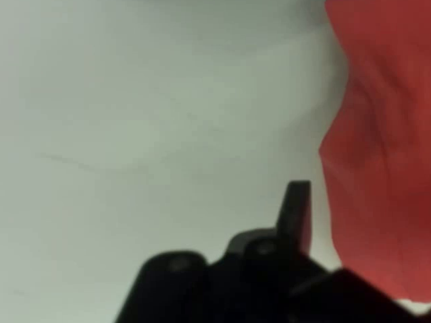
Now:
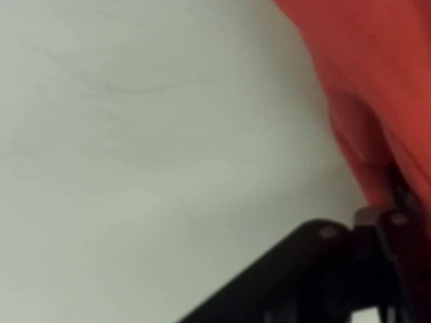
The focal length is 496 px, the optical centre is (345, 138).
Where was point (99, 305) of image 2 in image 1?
hidden
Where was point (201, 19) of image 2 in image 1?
[287, 83]
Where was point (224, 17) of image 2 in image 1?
[305, 83]
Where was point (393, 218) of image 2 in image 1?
on the gripper
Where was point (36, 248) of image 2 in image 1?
[146, 241]
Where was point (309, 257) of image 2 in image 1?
on the gripper
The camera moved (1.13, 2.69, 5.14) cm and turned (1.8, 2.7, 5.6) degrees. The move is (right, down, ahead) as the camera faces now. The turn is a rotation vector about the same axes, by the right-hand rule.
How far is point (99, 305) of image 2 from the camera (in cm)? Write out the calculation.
Same point in image 1: hidden, so can't triangulate
Depth: about 18.5 cm
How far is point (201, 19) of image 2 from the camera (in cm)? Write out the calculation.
Same point in image 1: (287, 83)
Lens distortion: small
Corrected for the turn = (287, 83) rotated by (-1.8, -2.7, -5.6) degrees = (259, 105)
Disparity in y = 105 - 19 = 86 px
Pixels from centre = 105 - 138 = -33 px
Depth = (focal length * move down - pixels from centre * move ahead) / disparity = (496 * 2.69 - (-33) * 5.14) / 86 = (1334.24 - (-169.62)) / 86 = 1503.86 / 86 = 17.5 cm
